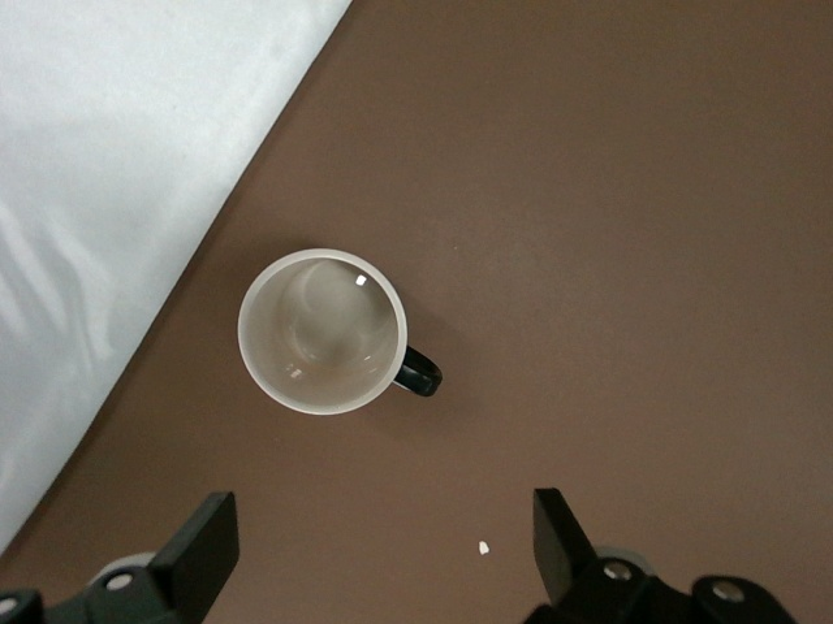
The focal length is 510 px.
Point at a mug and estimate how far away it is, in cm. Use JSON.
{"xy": [319, 332], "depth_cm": 36.9}
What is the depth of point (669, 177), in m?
0.37
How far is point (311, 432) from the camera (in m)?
0.38
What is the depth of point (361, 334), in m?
0.37
